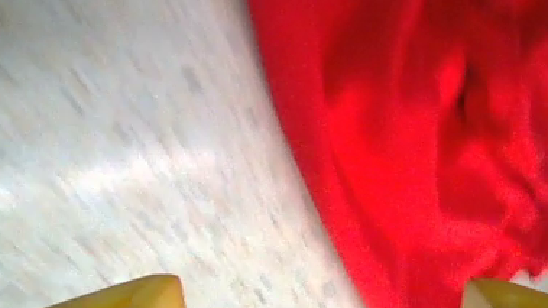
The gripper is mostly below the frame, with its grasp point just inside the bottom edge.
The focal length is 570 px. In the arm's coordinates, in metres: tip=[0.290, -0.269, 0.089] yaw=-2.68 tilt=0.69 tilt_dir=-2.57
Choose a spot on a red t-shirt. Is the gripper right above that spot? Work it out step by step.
Red t-shirt: pixel (459, 44)
Where the gripper would land: (139, 142)
Offset right in the image ≈ 0.108 m
Offset up in the image ≈ 0.010 m
Image right, in the arm's axes = (cos(yaw), sin(yaw)) = (cos(-2.68), sin(-2.68)) = (-0.895, -0.445)
Image up, in the arm's axes = (-sin(yaw), cos(yaw)) = (0.445, -0.895)
Move = offset right × image right + offset up × image up = 0.108 × (-0.895, -0.445) + 0.010 × (0.445, -0.895) = (-0.092, -0.057) m
Goal = tip + move = (0.290, -0.269) + (-0.092, -0.057) = (0.198, -0.326) m
Length of the move = √((-0.092)² + (-0.057)²) = 0.108 m
Lined up (within 0.02 m)? 0.108 ≥ 0.02, so no
